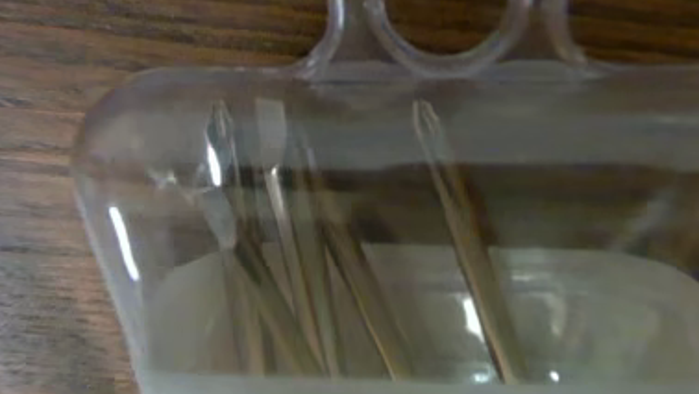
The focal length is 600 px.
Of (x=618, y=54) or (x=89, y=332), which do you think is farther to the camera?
(x=89, y=332)

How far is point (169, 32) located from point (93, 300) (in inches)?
1.72

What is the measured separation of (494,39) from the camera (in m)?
0.077

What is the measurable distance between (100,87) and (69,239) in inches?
0.94

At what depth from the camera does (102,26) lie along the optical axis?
81 mm

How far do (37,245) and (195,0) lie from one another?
0.044m

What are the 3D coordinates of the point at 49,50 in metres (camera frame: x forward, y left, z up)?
(0.083, 0.039, 0.019)

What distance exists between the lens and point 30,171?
89mm

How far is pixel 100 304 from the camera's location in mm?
96

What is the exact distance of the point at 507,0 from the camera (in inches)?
2.97

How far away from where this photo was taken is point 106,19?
8.1cm

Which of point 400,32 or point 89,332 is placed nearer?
point 400,32

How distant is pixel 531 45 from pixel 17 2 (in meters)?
0.065

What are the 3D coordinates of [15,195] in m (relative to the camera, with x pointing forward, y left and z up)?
(0.091, 0.048, 0.000)

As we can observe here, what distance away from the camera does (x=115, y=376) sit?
101 millimetres

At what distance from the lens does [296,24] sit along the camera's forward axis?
0.259ft

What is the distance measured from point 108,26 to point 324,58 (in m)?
0.028

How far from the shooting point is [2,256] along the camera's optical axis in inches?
3.72

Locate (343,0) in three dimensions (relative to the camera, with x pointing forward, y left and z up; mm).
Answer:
(77, 1, 24)

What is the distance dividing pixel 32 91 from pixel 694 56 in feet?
0.287
